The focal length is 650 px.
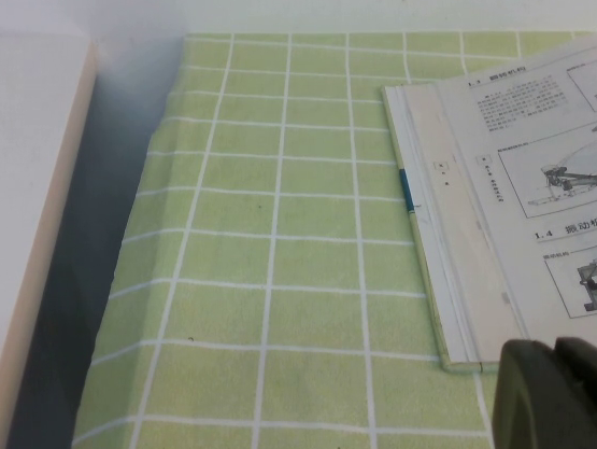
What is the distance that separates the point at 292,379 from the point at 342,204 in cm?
12.8

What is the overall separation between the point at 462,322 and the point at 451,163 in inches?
5.14

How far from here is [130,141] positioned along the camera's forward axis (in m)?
0.616

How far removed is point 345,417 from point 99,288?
1.725 ft

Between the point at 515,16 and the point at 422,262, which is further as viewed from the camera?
the point at 515,16

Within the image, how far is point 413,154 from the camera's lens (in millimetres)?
417

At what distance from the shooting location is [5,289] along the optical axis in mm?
328

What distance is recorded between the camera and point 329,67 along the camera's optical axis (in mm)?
513

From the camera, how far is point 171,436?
263 mm

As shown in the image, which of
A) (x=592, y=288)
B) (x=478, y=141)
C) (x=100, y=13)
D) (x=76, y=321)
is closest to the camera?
(x=592, y=288)

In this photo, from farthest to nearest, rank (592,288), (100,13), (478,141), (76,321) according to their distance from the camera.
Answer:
(76,321), (100,13), (478,141), (592,288)

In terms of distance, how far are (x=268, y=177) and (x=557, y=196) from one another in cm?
16.9

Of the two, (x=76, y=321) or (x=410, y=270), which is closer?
(x=410, y=270)

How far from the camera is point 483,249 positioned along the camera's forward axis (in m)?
0.347

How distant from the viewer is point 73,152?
44.5cm

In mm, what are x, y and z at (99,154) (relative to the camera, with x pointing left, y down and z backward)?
(191, -67, -623)

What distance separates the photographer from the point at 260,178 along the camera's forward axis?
0.398m

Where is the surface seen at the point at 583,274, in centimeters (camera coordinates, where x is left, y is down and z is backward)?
(-14.3, 2.5, -32.9)

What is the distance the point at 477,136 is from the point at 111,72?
0.324m

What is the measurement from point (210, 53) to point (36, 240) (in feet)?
0.766

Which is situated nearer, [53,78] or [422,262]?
[422,262]

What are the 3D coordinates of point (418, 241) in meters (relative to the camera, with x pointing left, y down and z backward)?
(-0.066, 0.009, -0.354)

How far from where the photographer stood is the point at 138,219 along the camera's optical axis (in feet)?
1.229
